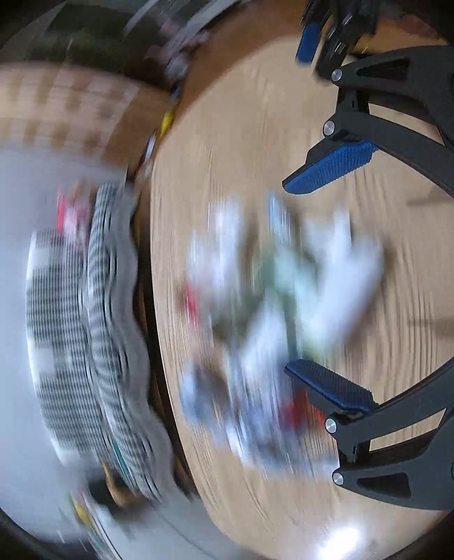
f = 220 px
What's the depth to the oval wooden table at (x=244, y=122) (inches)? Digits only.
11
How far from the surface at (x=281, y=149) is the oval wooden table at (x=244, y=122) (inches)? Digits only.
4
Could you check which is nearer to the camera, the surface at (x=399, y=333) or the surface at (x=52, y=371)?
surface at (x=399, y=333)
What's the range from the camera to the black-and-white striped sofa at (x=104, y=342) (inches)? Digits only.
30
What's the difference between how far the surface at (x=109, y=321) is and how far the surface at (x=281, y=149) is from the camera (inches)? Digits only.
22
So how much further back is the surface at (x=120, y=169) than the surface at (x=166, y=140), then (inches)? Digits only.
55
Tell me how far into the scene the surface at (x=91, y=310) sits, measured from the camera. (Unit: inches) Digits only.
34
